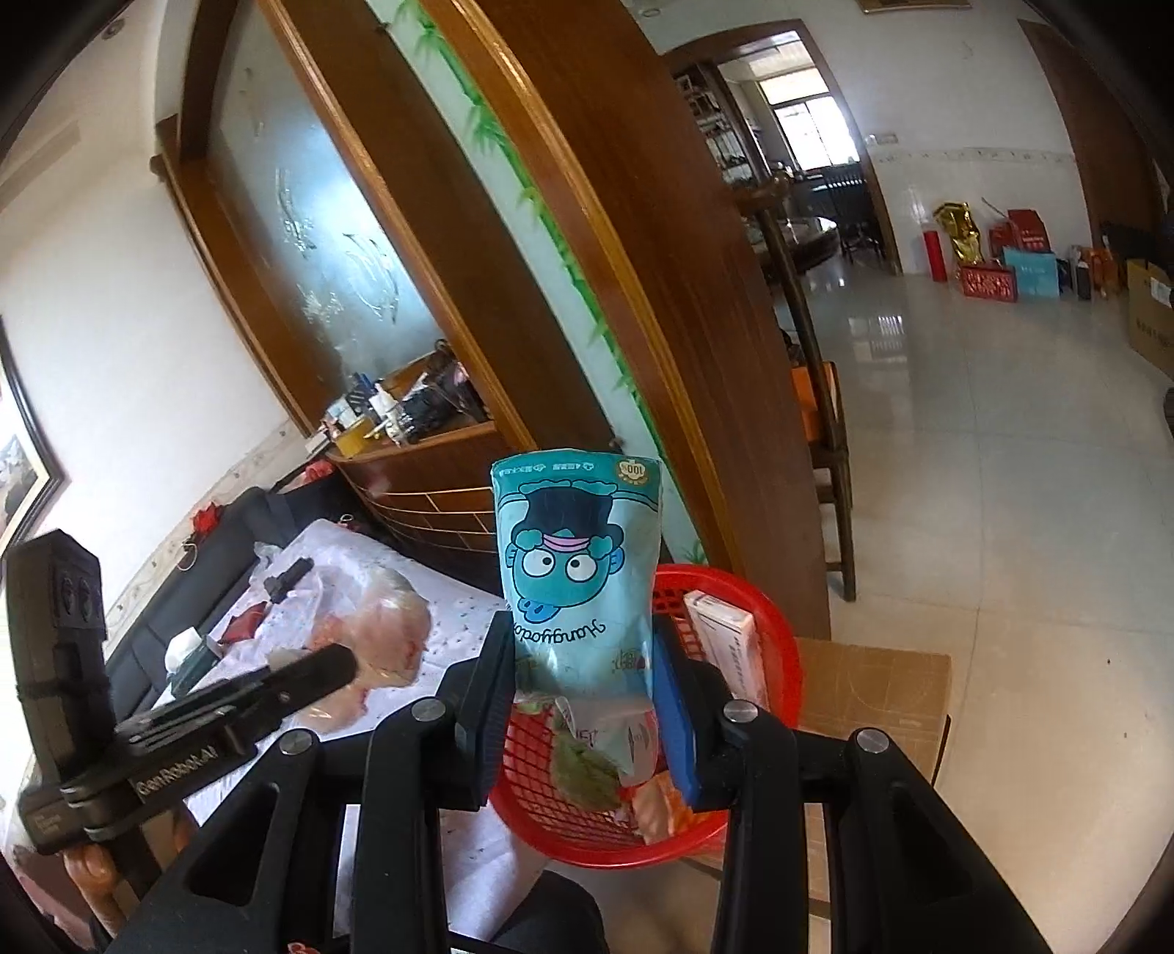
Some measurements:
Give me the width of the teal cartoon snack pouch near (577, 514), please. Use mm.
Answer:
39 mm.
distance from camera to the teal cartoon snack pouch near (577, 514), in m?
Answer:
0.114 m.
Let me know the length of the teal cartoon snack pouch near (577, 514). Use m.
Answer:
0.064 m.
